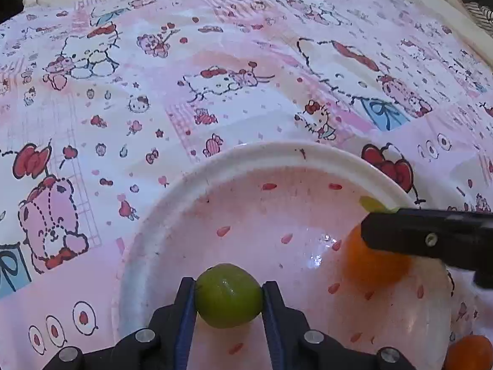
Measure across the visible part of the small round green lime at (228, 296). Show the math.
Real size ≈ 2.9 cm
Edge pixels: (228, 263), (228, 327)
Size in pixels = 327 − 263 = 64 px
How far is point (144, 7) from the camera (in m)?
0.254
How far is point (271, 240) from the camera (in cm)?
15.5
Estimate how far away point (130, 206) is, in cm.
14.3
